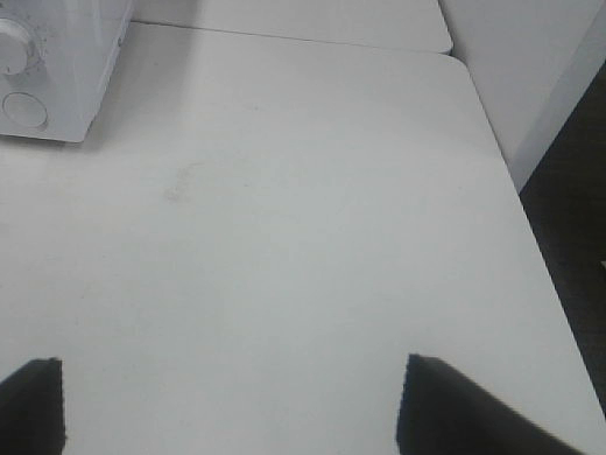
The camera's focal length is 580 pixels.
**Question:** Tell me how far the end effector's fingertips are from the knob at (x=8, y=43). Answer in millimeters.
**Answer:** 379 millimeters

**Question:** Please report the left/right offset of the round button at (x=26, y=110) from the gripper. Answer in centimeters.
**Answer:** left 16 centimeters

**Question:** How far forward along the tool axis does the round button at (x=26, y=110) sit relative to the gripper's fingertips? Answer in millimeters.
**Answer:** 387 millimeters

